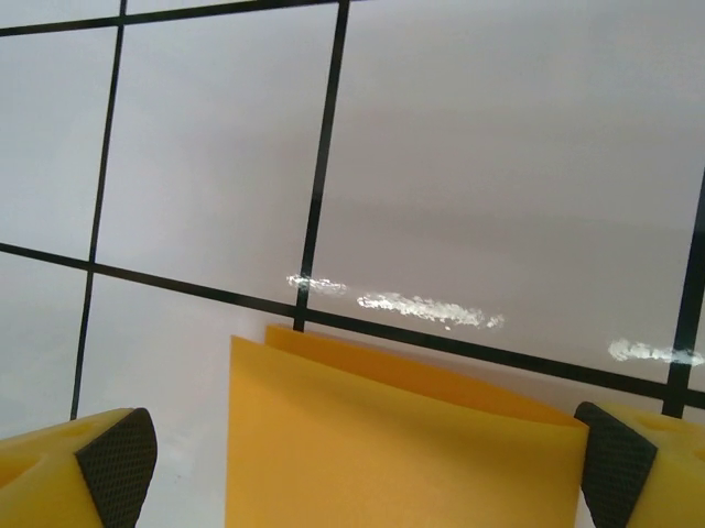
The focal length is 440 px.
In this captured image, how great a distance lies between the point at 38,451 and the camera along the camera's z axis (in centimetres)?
7.2

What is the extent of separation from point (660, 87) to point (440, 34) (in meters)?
0.057

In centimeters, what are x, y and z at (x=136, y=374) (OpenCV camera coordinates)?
(-8.3, 4.1, 16.6)

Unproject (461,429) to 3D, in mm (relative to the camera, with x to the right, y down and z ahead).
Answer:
(28, 41, 112)

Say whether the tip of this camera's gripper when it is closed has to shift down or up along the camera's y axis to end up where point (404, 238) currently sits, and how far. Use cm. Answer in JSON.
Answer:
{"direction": "up", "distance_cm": 4.3}

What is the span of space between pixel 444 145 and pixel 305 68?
5.3 cm

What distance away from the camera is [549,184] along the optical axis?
11.0 cm

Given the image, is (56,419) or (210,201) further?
(56,419)

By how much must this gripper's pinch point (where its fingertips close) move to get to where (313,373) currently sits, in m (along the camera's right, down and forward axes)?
(-0.014, -0.003, 0.037)

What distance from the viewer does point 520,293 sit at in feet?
0.369

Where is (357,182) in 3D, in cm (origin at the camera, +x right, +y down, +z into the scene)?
(0.2, -2.6, 13.1)

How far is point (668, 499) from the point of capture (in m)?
0.066

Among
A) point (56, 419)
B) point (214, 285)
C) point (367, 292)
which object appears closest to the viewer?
point (367, 292)

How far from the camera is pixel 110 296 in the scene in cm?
17.2

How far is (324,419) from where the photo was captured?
0.129 meters

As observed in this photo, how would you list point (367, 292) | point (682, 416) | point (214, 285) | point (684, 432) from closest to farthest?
point (684, 432) → point (682, 416) → point (367, 292) → point (214, 285)

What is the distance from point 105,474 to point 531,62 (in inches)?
5.25

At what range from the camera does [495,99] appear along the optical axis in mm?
116

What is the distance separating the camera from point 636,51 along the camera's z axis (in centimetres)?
10.3

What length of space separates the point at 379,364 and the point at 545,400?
0.045 metres

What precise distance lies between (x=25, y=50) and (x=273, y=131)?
0.474 ft

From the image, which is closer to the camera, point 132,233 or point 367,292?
point 367,292

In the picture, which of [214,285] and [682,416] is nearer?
[682,416]

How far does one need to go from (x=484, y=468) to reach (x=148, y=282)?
0.432 ft

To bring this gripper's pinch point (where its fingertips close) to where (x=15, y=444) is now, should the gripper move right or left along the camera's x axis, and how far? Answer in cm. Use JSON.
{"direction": "left", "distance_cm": 6.1}

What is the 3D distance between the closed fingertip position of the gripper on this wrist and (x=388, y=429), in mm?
30

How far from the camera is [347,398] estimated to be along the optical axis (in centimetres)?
12.5
